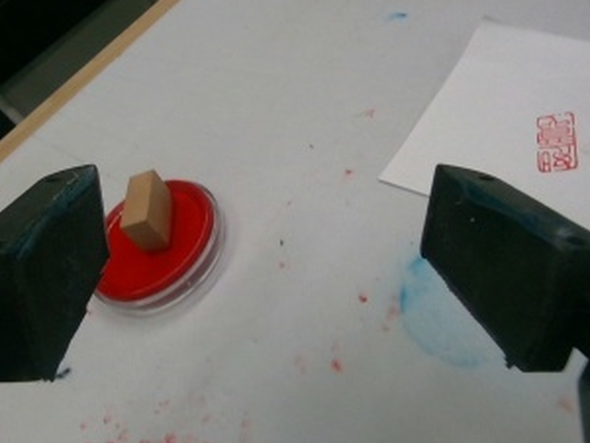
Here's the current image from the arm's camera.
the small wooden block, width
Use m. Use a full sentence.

To fit around the small wooden block, the fingers should spread 0.024 m.

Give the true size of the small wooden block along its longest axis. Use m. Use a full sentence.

At full length, the small wooden block measures close to 0.040 m.

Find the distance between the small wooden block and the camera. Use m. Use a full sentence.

The z-distance from the camera to the small wooden block is 0.200 m.

